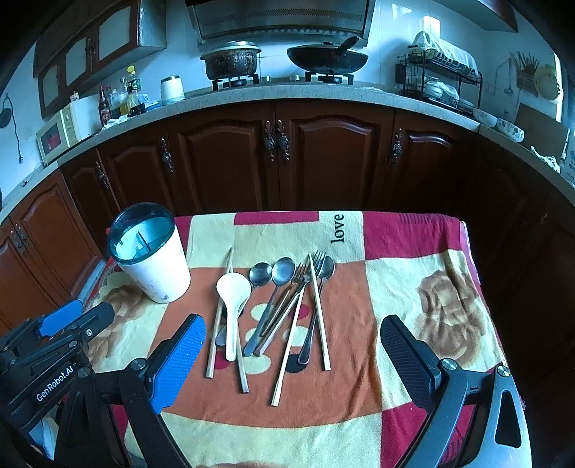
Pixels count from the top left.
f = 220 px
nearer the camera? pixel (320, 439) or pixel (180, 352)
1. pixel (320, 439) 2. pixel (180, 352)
2

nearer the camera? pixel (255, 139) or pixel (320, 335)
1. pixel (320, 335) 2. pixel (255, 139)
1

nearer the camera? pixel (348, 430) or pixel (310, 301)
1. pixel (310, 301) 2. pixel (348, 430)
2

